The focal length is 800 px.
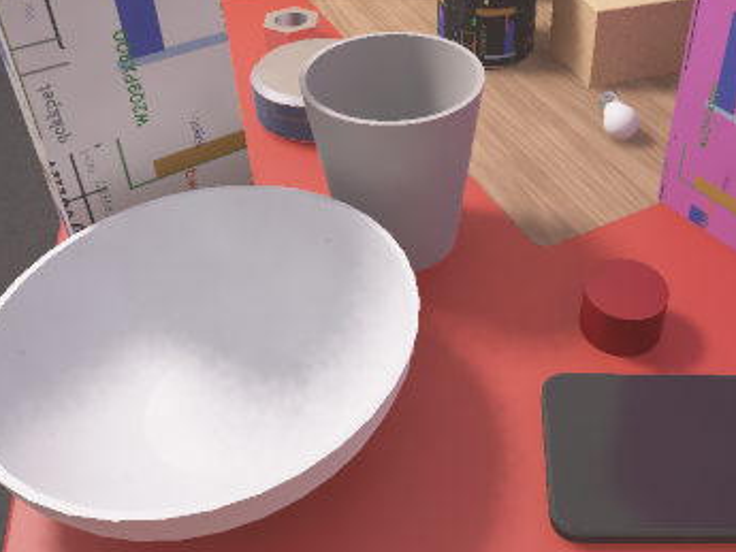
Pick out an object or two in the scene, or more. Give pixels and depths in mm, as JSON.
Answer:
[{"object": "nut", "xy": [291, 20], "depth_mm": 611}, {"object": "cup", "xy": [397, 156], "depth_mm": 359}, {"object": "phone", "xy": [732, 461], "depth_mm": 322}, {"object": "box", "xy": [112, 41], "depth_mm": 349}]

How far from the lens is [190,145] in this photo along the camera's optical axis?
0.400 meters

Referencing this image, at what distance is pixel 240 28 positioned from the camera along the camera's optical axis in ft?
2.079

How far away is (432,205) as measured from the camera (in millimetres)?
390

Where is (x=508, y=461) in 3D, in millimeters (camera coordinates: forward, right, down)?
(343, 59, 76)

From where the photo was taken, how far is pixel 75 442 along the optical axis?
35.4cm

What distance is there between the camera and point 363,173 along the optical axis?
372 mm

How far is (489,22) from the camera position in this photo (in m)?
0.537

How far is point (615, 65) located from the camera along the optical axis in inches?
21.03

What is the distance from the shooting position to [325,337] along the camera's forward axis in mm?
387

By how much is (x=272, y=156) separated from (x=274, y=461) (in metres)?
0.217

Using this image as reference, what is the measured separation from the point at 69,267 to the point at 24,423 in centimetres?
6.7

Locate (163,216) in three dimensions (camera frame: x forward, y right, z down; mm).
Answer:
(393, -93, -29)
